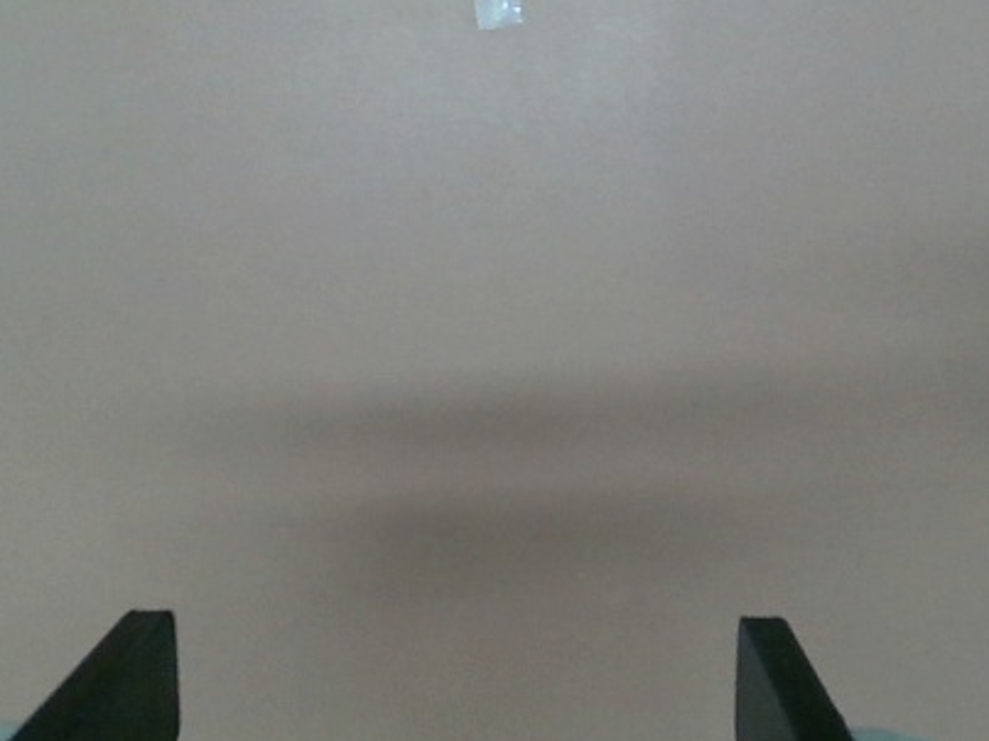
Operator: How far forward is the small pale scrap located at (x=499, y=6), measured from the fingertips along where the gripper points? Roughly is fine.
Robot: I'd say 38 centimetres.
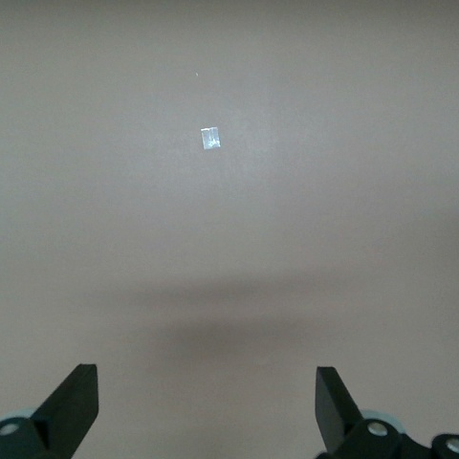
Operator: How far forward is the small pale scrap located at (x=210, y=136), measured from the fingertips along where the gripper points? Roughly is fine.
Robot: I'd say 40 centimetres.
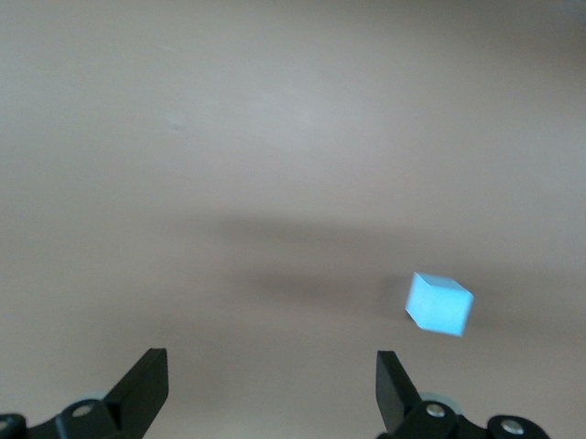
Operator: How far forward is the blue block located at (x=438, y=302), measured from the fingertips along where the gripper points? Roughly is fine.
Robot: I'd say 30 centimetres.
